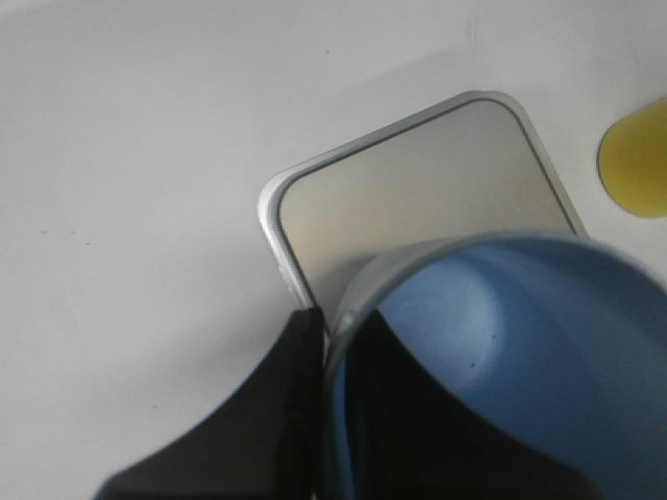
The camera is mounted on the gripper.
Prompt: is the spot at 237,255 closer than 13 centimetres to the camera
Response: no

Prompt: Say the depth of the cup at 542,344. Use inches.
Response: 6.8 inches

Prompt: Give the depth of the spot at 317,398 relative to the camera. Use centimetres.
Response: 8.9 centimetres

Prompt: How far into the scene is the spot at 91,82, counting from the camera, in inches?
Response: 10.4 inches

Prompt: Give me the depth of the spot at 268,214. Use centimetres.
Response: 24.5 centimetres

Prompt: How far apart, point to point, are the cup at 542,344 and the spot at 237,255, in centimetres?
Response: 15.4 centimetres

